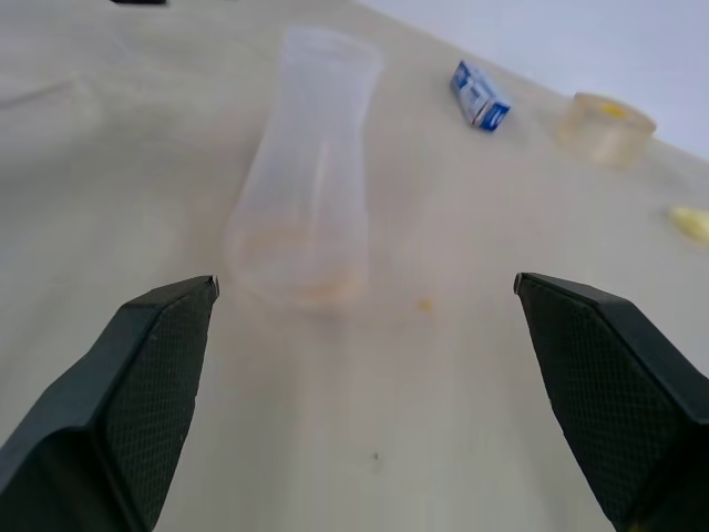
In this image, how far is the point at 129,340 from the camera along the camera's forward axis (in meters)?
0.07

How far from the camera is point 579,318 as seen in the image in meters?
0.08

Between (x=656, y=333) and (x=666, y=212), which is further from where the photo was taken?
(x=666, y=212)

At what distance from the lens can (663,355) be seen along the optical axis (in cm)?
6.4

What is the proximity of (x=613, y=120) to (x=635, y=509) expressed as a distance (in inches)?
22.12

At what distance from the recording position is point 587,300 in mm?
77

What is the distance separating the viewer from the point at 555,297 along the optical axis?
0.280 ft

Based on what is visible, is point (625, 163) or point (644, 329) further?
point (625, 163)

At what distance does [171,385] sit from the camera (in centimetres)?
7.3

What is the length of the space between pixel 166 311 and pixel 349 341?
0.572 feet

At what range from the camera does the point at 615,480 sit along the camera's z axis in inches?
2.65

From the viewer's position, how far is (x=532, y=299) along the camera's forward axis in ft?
0.31

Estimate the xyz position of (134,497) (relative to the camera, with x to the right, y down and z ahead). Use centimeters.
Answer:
(-3.0, 3.3, 6.2)

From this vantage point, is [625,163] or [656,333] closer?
[656,333]

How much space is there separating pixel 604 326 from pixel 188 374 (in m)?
0.07

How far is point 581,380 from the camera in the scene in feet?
0.25

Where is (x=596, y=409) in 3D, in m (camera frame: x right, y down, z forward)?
(0.041, 0.024, 0.072)

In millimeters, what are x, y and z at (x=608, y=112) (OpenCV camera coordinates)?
(318, -187, 529)
